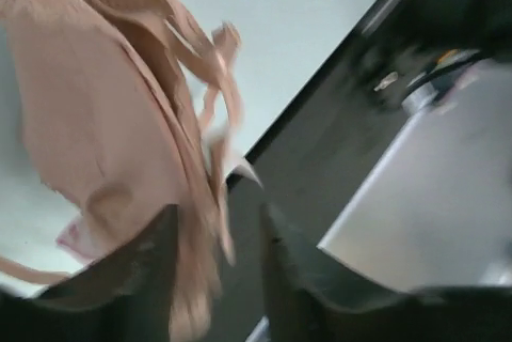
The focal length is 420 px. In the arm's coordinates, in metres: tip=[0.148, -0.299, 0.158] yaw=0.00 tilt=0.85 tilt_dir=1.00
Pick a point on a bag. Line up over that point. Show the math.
Bag: pixel (99, 40)
Spot straight below the gripper: (213, 208)
Gap right in the image ≈ -0.030 m
Gap up in the image ≈ 0.059 m
Image right, in the arm's axes = (cos(yaw), sin(yaw)) = (cos(0.00), sin(0.00)) = (1.000, 0.000)
Image up, in the arm's axes = (-sin(yaw), cos(yaw)) = (0.000, 1.000)
Move = gap right × image right + gap up × image up = -0.030 × (1.000, 0.000) + 0.059 × (0.000, 1.000) = (-0.030, 0.059) m
New position = tip + move = (0.148, -0.299) + (-0.030, 0.059) = (0.118, -0.240) m
Distance to move = √((-0.030)² + 0.059²) = 0.066 m
Already lined up (within 0.02 m)? 0.066 ≥ 0.02, so no
